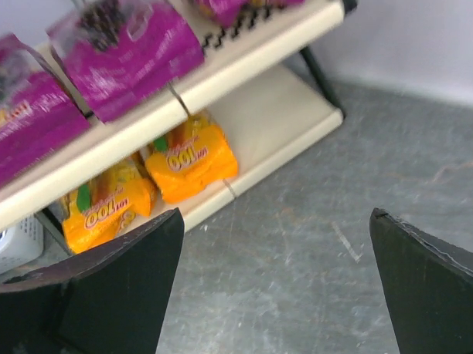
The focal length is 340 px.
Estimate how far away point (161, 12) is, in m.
0.337
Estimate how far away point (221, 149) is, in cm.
51.7
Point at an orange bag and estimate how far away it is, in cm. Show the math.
Pixel: (190, 158)
Edge pixels: (151, 175), (225, 139)
Apparent size = sqrt((225 - 151)^2 + (175 - 139)^2) = 82 px
Physical size ≈ 12.4 cm
Depth = focal length * physical size / apparent size = 340 * 12.4 / 82 = 51.4 cm
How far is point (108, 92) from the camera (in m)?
0.324
